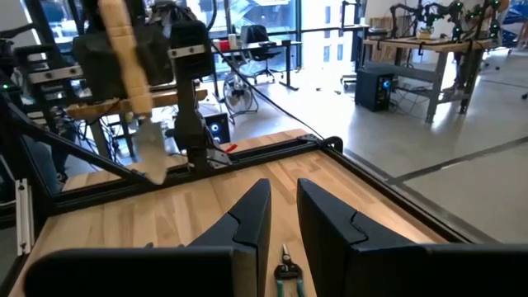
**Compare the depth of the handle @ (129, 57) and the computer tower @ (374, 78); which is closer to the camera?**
the handle

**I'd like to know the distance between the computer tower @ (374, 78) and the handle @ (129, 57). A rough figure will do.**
~354 cm

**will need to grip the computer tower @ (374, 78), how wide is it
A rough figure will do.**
~45 cm

